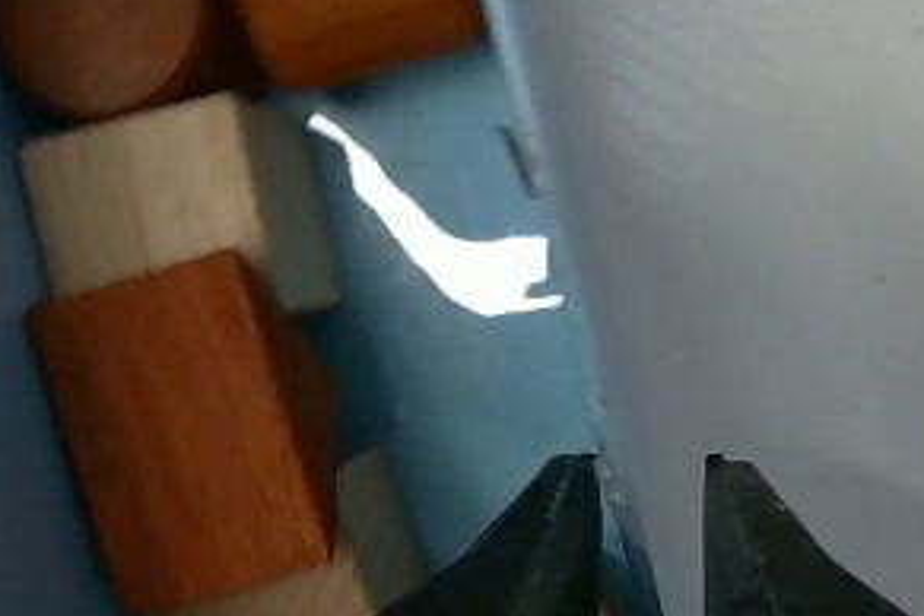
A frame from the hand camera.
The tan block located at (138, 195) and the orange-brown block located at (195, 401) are 2.9 cm apart.
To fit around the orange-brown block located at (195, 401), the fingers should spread 3.6 cm.
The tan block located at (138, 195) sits 16.6 cm from the camera.
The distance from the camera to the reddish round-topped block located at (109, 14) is 16.6 cm.
